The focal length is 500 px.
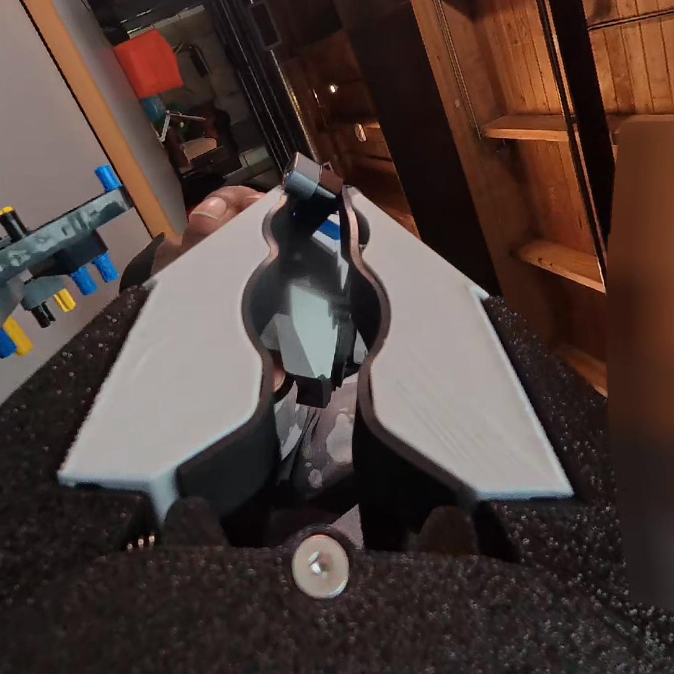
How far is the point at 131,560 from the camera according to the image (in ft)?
0.186

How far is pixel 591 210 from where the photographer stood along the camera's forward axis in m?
3.314

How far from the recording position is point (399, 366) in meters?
0.083

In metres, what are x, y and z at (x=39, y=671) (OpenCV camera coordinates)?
(-0.026, 0.028, 0.050)

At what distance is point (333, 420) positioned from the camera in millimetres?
477

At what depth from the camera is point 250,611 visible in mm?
54

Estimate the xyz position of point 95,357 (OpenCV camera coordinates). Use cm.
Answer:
(-3.9, 0.2, 8.1)

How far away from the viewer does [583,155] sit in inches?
123.31

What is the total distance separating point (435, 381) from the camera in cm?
8.1

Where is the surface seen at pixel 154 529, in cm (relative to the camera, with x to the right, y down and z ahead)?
(-2.3, 2.3, 6.8)

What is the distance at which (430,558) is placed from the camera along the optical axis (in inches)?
2.30

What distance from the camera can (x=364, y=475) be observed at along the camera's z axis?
8.5 cm
